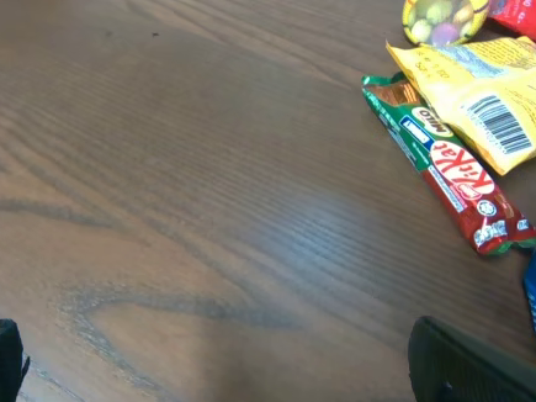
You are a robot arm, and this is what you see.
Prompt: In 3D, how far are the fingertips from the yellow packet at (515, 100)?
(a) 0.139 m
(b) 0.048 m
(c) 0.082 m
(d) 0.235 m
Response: d

